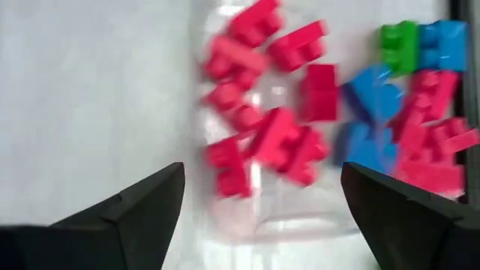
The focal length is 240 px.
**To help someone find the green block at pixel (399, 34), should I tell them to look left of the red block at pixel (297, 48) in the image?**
no

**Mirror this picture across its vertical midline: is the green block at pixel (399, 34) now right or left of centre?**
left

